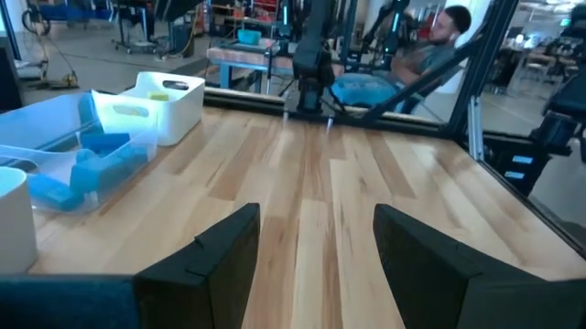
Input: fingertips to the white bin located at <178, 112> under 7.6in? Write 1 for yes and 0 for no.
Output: 0
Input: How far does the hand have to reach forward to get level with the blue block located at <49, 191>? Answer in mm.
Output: Only counting the approach direction, the blue block located at <49, 191> is forward of the fingertip plane by 186mm.
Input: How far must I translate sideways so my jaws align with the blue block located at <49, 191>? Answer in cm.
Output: Centering the tool tip on the blue block located at <49, 191> calls for a sideways translation of 27.1cm left.
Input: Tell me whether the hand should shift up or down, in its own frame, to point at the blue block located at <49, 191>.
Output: To aim directly at the blue block located at <49, 191>, the end effector must shift, in its own frame, down.
